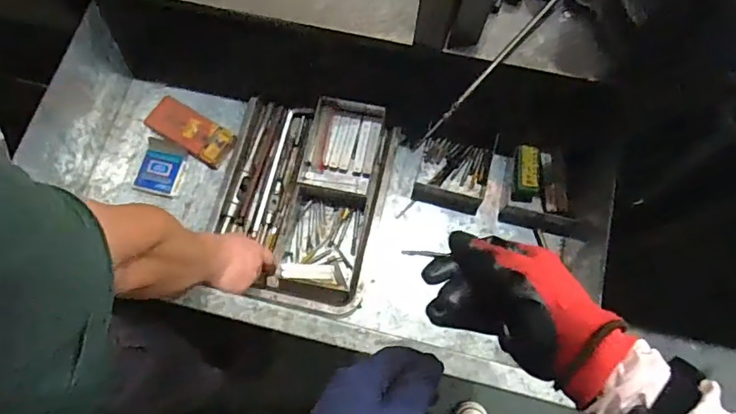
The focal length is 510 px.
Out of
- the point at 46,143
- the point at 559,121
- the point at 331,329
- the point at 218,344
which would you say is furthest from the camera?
the point at 218,344

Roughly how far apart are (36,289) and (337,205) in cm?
57.5

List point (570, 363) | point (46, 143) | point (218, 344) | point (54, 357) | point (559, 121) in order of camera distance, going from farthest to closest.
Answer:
point (218, 344)
point (559, 121)
point (46, 143)
point (570, 363)
point (54, 357)

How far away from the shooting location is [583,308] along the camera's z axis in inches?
13.31

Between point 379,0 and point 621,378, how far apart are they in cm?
55.1

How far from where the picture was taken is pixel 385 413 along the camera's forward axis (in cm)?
37.5

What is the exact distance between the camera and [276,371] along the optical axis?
53.13 inches

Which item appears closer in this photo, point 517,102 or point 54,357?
point 54,357

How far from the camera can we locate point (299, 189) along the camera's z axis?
2.589ft

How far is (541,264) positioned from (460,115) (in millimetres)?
550

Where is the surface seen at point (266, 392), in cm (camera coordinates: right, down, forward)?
(-26.7, 49.0, 133.6)

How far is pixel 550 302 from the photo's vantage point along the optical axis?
0.343m

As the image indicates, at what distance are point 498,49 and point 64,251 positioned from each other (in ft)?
1.887

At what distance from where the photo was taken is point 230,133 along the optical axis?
0.825 metres

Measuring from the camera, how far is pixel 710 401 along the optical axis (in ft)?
0.996

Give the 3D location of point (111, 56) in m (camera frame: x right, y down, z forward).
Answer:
(-0.414, -0.242, 0.814)

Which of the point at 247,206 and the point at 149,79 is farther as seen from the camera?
the point at 149,79

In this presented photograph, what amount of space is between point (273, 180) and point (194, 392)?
719 millimetres

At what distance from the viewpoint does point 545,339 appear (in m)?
0.346

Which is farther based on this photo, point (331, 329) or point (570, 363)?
point (331, 329)

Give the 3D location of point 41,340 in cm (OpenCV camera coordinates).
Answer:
(-15.9, 6.5, 24.5)

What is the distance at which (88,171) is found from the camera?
2.658ft

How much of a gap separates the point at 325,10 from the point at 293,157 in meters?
0.248
